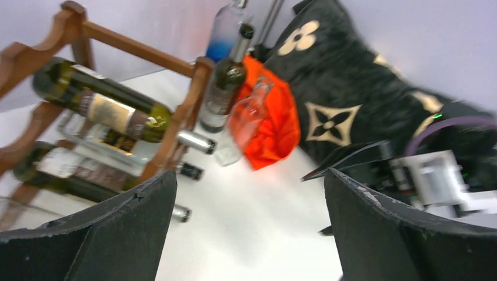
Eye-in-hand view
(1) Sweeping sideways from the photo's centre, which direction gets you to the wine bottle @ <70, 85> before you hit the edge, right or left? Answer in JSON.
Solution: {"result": "left"}
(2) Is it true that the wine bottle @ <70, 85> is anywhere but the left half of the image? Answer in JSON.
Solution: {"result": "no"}
